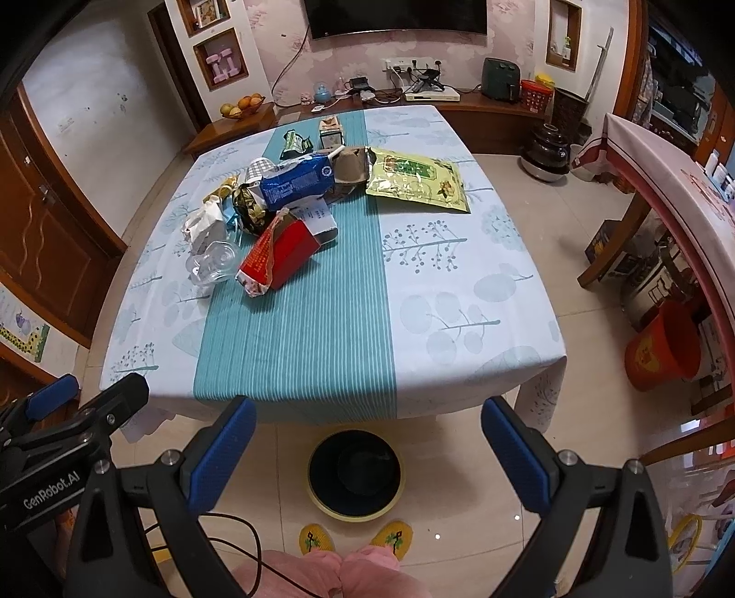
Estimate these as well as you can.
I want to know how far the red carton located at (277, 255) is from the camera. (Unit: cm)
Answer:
29.0 cm
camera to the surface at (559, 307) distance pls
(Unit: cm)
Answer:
96.6 cm
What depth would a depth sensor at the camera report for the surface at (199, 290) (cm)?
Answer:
34.0 cm
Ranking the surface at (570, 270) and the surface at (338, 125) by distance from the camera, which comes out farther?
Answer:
The surface at (570, 270)
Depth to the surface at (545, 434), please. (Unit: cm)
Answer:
75.2 cm
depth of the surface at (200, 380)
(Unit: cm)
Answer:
27.6 cm
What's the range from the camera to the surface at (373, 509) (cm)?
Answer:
57.2 cm
